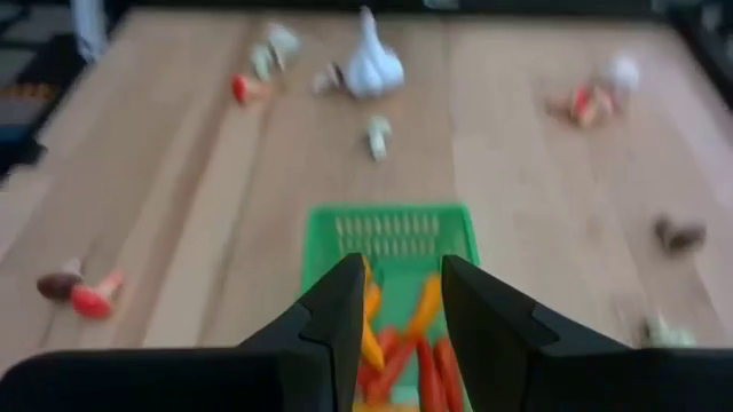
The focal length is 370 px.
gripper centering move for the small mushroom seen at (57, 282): 23.6 cm to the left / 8.7 cm down
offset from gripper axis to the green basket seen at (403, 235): 1.4 cm to the right / 6.1 cm down
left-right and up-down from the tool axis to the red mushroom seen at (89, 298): 20.6 cm to the left / 9.3 cm down
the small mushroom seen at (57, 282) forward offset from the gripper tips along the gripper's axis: 13.4 cm
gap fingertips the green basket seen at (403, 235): 17.0 cm
